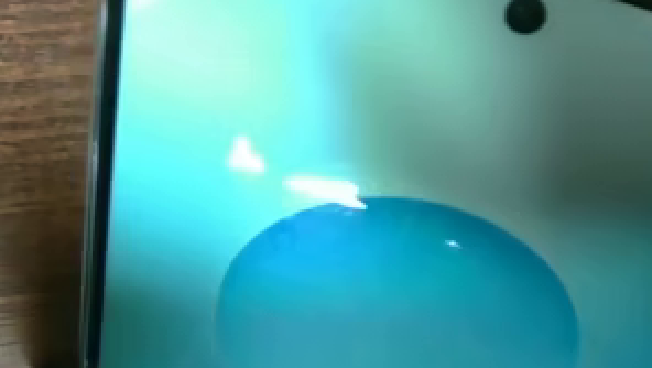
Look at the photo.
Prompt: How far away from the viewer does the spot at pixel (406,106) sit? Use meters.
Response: About 0.077 m.

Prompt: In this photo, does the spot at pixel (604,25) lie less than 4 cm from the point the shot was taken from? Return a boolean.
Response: False

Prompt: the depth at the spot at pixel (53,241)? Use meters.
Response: About 0.088 m.

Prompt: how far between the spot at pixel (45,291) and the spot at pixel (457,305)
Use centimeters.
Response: About 5.1 cm.

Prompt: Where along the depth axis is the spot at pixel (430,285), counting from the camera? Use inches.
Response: About 3.6 in.

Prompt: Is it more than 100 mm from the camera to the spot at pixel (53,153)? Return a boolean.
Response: False

